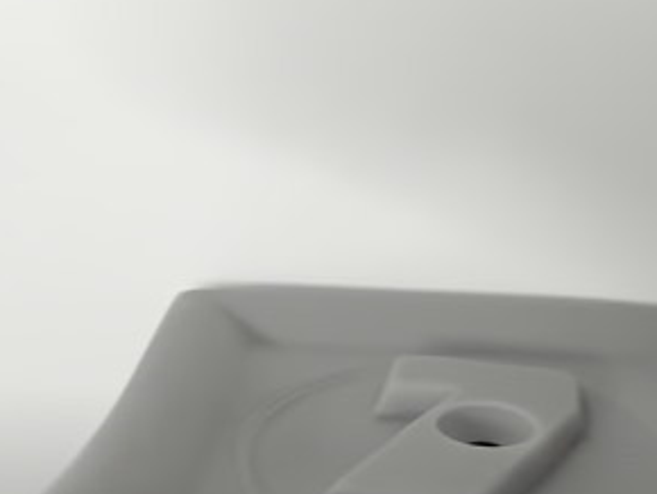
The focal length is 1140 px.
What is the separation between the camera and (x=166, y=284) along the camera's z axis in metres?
0.12

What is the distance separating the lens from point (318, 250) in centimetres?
11.2

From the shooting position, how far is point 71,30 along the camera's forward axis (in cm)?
11.0

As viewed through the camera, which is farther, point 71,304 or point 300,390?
point 71,304

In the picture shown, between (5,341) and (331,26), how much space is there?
0.04 m

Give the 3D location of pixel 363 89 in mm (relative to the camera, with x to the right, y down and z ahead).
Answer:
(3, -15, 108)

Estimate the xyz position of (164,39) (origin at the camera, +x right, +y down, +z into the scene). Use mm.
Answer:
(-15, -19, 109)

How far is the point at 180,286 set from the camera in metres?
0.12

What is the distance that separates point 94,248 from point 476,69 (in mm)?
41

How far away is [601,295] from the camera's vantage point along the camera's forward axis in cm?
11.0

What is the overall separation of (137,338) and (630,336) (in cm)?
4.8

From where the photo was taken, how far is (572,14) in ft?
0.34

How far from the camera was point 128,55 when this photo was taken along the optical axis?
110 millimetres

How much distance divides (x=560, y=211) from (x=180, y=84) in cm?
3.8

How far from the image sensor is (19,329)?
0.387ft

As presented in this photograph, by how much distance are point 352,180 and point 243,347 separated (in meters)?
0.02

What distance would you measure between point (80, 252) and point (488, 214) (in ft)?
0.13

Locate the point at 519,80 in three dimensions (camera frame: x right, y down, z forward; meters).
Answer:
(0.018, -0.016, 0.106)

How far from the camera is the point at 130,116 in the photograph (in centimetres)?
11.1
